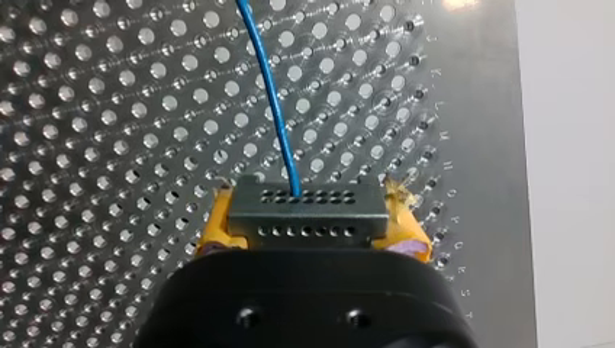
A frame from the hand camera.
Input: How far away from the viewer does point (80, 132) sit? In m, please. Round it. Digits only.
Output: 0.28
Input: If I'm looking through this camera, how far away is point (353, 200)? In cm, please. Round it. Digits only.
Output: 12
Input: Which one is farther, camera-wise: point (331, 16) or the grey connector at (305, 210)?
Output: point (331, 16)
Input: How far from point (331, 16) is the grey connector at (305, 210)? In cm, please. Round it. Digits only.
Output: 17
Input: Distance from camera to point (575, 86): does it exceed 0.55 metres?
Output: no
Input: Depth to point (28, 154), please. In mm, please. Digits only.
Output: 285
